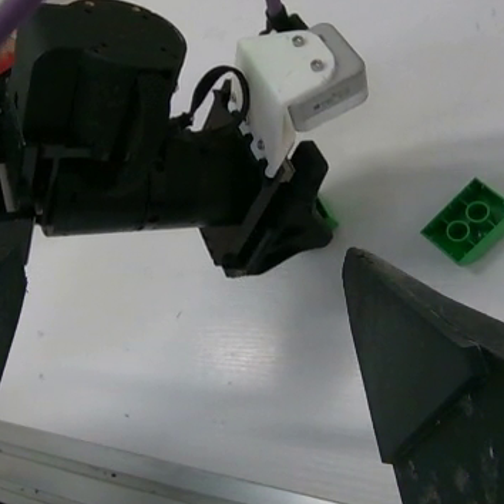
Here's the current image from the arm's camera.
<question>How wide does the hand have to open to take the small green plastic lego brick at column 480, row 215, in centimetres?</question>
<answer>4.7</answer>
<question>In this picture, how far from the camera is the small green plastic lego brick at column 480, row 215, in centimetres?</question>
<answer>33.8</answer>
